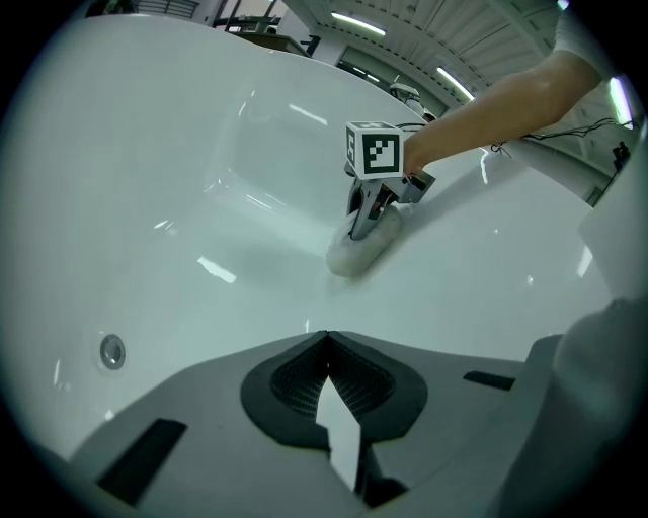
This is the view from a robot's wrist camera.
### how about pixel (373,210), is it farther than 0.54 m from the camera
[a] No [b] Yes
[a] No

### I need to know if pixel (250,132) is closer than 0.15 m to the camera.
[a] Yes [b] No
[b] No

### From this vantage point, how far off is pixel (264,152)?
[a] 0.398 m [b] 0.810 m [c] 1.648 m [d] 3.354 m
[a] 0.398 m

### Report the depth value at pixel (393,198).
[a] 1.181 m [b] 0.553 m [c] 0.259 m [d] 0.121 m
[c] 0.259 m

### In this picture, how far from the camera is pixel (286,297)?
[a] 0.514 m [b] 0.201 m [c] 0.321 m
[c] 0.321 m

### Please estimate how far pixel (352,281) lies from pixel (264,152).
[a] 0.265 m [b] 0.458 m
[b] 0.458 m

